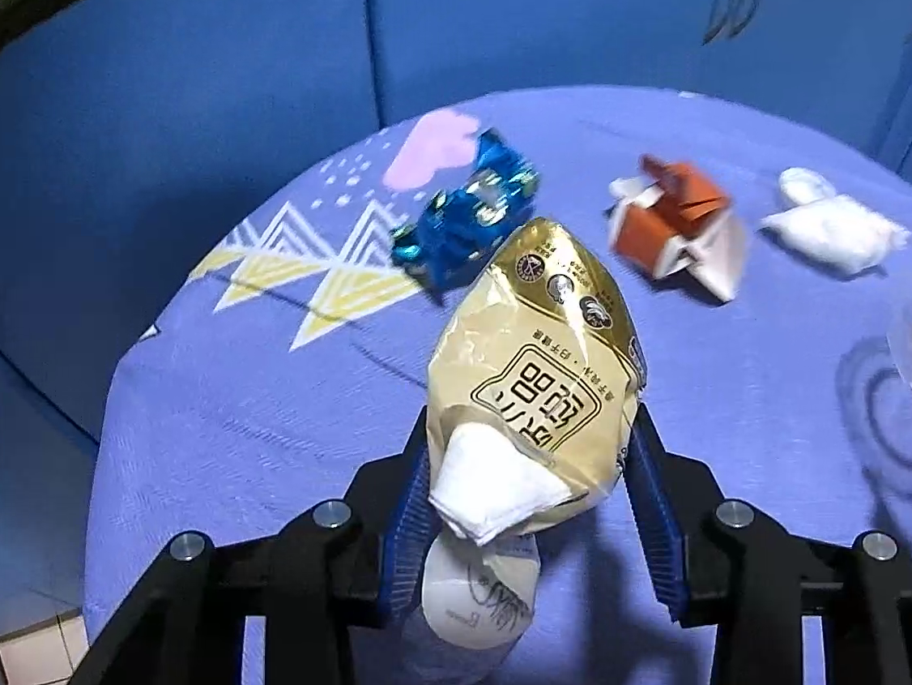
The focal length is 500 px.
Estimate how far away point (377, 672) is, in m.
0.112
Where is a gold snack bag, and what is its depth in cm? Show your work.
Position in the image: (541, 357)
Edges: (448, 324), (629, 431)
Apparent size = sqrt((629 - 448)**2 + (431 - 324)**2) = 210 px
Actual size ~ 4.4 cm
Distance = focal length * actual size / apparent size = 500 * 4.4 / 210 = 10.5 cm
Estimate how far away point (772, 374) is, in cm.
19.2
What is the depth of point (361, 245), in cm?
22.1
